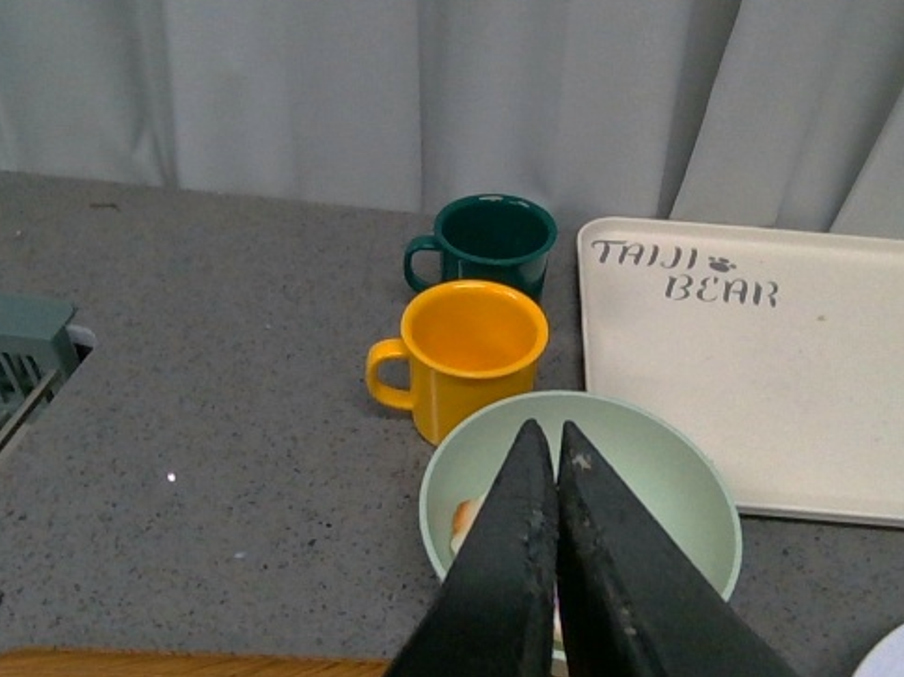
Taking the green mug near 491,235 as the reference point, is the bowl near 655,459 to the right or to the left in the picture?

right

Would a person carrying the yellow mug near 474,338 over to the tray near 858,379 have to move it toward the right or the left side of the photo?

right

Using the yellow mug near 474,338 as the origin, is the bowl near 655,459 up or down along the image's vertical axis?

down

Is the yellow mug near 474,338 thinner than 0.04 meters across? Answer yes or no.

No.

